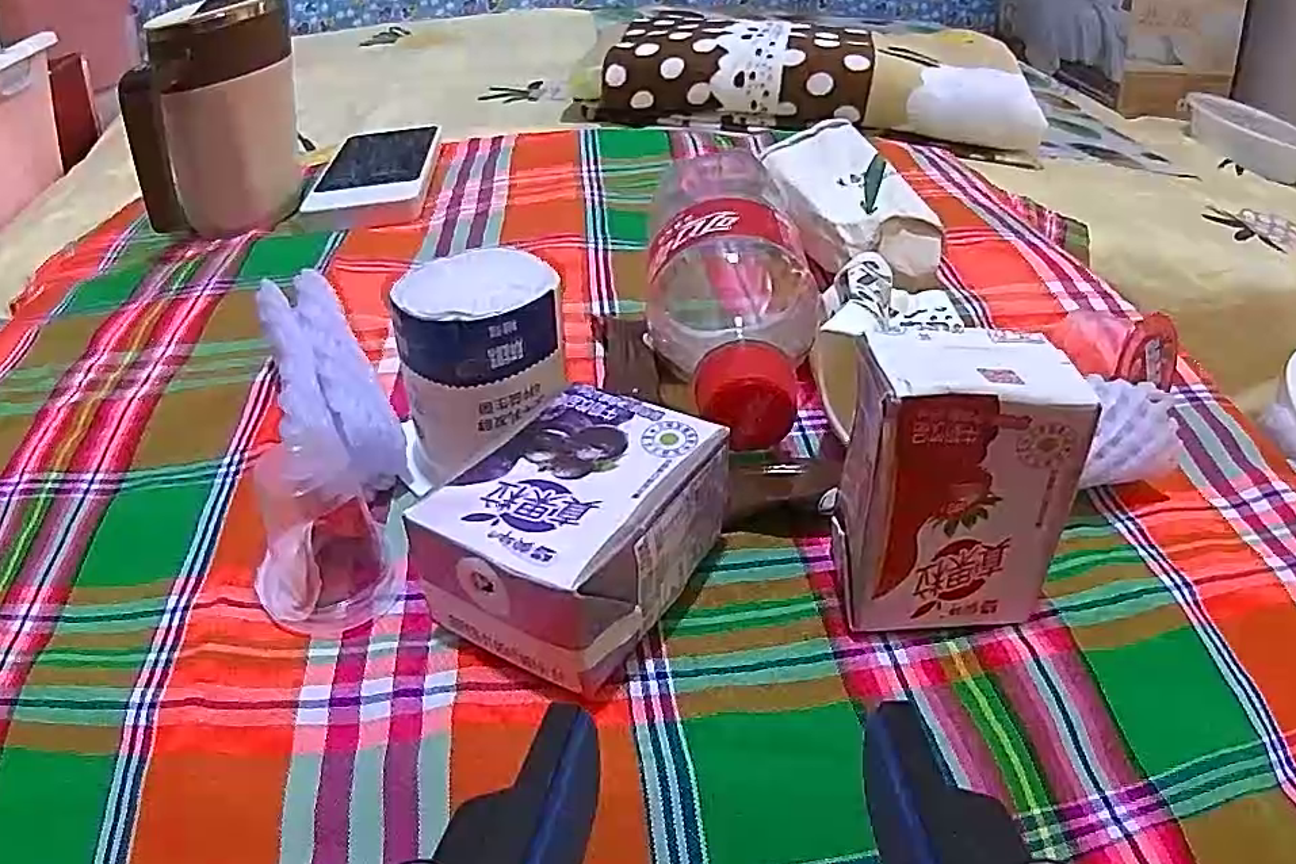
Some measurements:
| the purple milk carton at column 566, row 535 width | 76 millimetres |
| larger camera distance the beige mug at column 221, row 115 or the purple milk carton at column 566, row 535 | the beige mug |
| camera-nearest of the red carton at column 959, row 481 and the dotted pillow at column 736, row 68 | the red carton |
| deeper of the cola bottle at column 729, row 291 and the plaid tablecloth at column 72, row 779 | the cola bottle |
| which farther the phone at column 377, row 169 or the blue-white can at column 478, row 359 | the phone |
